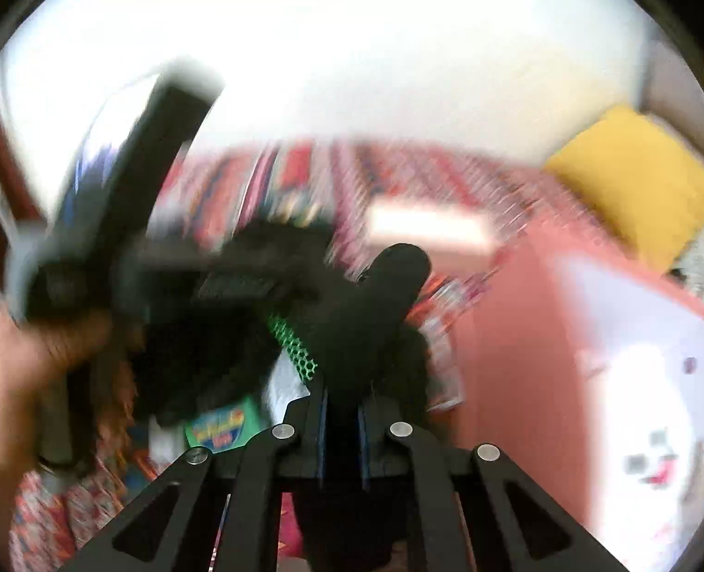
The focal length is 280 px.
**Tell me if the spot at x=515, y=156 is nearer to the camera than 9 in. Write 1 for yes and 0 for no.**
0

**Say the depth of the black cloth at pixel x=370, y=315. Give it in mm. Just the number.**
106

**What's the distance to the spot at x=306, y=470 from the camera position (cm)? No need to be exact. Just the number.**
6

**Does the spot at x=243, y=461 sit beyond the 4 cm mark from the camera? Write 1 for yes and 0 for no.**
1

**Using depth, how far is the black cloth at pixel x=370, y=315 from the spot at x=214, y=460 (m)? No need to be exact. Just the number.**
0.07

